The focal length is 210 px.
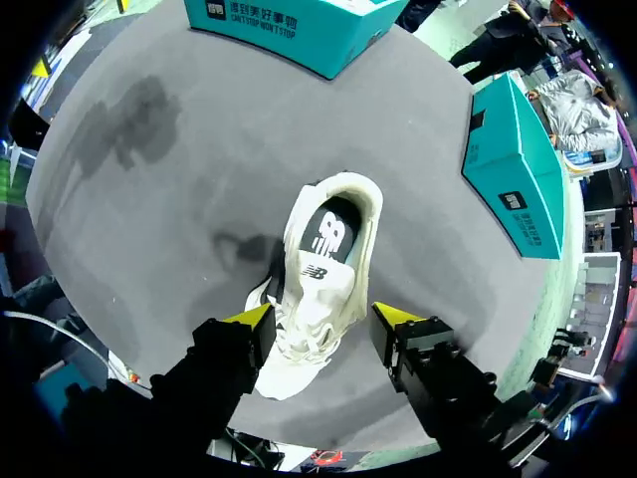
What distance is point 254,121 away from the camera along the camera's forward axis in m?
0.259

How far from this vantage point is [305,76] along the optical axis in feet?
0.909

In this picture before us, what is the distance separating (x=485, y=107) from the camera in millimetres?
313

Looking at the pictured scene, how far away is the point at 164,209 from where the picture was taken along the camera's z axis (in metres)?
0.227

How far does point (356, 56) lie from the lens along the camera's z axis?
0.954 ft

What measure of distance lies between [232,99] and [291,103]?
0.091 metres

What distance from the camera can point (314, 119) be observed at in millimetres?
278

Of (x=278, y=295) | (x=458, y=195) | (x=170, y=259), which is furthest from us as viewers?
(x=458, y=195)

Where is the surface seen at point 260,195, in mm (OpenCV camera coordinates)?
(-80, -43, 259)

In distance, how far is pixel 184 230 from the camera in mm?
234

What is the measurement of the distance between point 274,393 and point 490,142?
526 mm

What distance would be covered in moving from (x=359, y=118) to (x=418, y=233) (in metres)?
0.203

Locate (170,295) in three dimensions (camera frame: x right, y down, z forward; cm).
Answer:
(-20.9, 9.0, 22.4)

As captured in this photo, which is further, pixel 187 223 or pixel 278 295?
pixel 187 223

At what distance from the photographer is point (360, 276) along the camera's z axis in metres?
0.191

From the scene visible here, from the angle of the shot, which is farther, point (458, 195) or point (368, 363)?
point (458, 195)

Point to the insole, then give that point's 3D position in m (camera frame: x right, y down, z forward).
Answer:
(329, 234), at (0.008, 0.005, 0.236)

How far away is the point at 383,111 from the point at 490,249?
36.1 cm

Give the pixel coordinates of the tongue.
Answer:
(313, 272)
